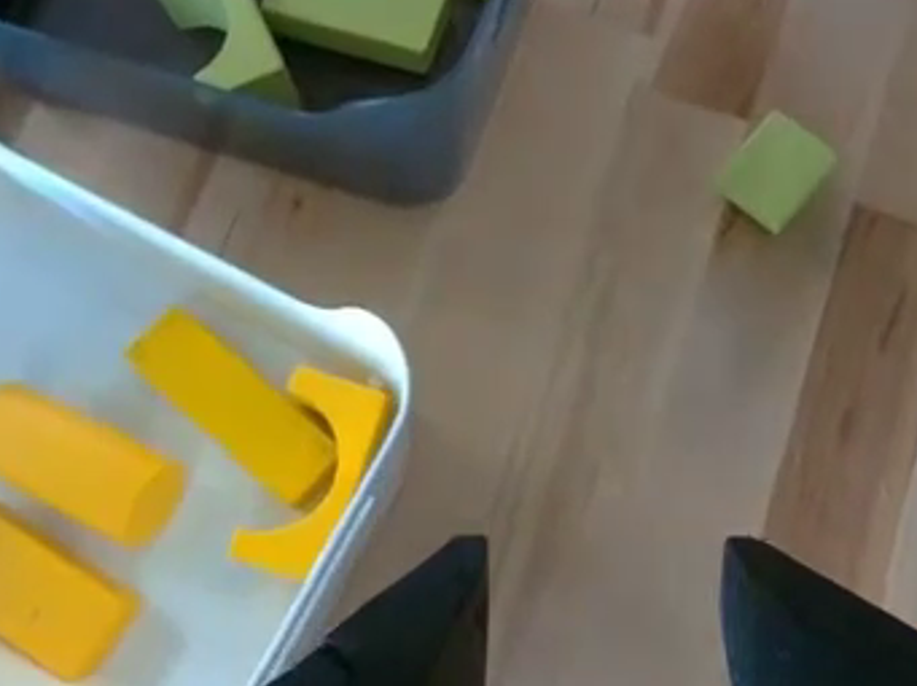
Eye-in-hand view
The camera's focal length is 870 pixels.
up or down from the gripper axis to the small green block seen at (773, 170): Up
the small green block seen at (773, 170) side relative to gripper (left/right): Right
